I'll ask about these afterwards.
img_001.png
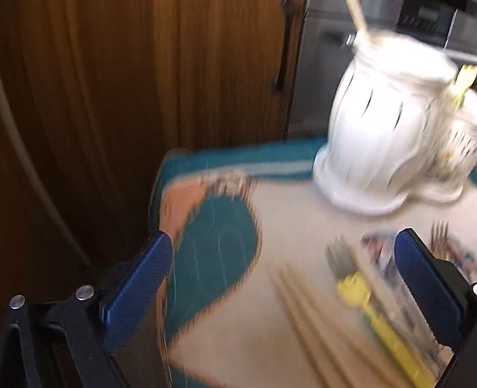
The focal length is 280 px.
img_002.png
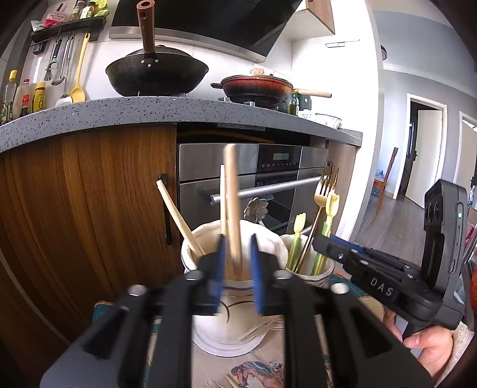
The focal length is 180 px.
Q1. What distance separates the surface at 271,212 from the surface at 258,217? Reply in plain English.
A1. The vector from the surface at 271,212 to the surface at 258,217 has a length of 39.6 cm.

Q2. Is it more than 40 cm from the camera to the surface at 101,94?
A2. yes

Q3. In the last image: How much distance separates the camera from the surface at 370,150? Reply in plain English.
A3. From the lens, the surface at 370,150 is about 83.0 cm away.

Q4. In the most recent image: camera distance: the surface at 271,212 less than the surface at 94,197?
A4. no

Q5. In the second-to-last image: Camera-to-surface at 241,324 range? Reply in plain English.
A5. The surface at 241,324 is at a depth of 18.1 cm.

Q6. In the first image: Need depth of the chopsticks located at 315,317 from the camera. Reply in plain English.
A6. From the lens, the chopsticks located at 315,317 are about 18.5 cm away.

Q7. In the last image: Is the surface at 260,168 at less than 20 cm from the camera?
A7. no

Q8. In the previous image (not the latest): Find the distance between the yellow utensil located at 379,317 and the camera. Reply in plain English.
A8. By my estimate, the yellow utensil located at 379,317 is 17.3 cm from the camera.

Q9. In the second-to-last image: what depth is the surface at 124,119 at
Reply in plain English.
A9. The surface at 124,119 has a depth from the camera of 38.7 cm.

